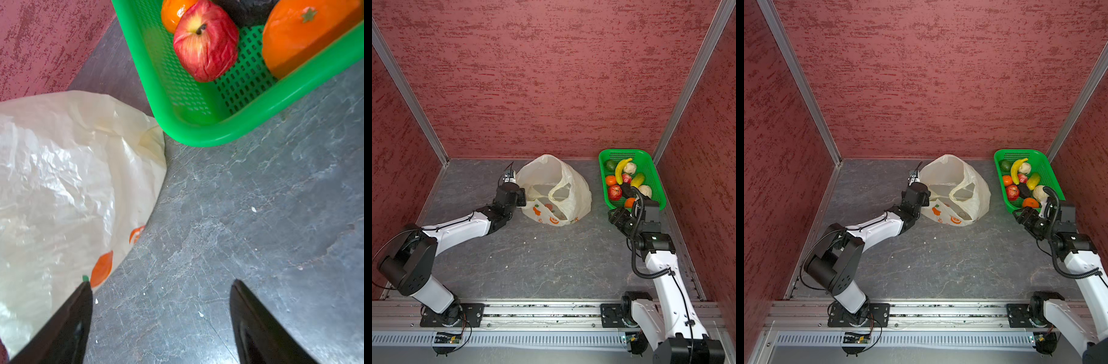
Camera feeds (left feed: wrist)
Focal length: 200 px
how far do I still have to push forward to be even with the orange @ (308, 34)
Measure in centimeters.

12.9cm

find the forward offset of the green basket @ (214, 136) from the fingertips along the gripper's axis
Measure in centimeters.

9.5cm

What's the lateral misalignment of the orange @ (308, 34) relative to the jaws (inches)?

4.8in right

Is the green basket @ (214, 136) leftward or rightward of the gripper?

right

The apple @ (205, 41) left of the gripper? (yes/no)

no

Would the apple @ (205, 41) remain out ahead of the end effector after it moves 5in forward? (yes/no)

yes

